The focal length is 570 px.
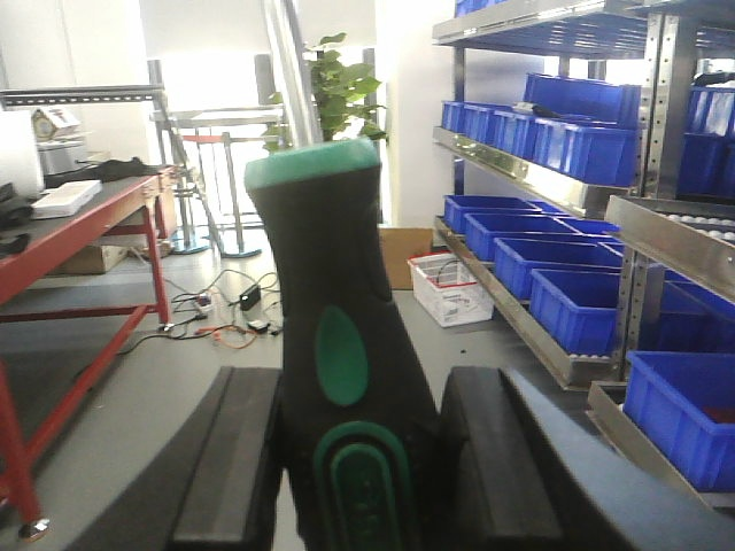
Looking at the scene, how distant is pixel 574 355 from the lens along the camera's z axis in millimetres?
1725

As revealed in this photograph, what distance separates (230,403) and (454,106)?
286.5cm

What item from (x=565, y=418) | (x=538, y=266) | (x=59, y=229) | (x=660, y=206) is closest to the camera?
(x=565, y=418)

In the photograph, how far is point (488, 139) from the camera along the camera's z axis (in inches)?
91.10

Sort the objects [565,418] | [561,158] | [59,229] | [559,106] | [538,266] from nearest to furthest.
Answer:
[565,418] → [561,158] → [59,229] → [538,266] → [559,106]

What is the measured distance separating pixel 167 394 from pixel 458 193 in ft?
6.308

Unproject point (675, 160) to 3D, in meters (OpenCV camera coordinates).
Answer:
(0.759, -0.240, 1.411)

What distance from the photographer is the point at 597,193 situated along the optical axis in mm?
1489

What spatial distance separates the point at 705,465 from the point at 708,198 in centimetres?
77.0

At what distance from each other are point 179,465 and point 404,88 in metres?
3.280

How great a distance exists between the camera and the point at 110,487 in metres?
1.787

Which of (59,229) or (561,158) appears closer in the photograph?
(561,158)

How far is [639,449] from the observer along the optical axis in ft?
4.443

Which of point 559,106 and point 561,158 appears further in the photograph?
point 559,106

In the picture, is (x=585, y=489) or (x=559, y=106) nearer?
(x=585, y=489)

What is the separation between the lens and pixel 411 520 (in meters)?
0.096

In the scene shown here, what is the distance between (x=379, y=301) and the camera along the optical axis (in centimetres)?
10.1

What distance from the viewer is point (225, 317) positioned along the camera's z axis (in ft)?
9.825

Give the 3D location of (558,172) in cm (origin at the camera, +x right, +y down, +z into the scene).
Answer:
(55.2, -24.5, 164.6)

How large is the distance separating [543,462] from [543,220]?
2810mm

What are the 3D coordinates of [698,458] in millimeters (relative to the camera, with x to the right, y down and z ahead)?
(683, 414, 1182)

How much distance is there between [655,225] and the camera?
1213mm

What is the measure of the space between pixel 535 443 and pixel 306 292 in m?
0.044
